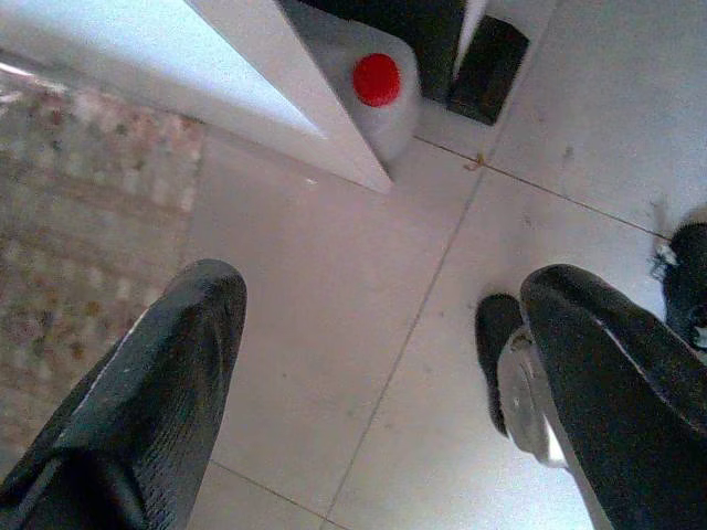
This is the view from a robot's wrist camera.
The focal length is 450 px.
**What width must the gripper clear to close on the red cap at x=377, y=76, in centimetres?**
About 3.9 centimetres.

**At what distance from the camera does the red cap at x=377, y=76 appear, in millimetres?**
382 millimetres.

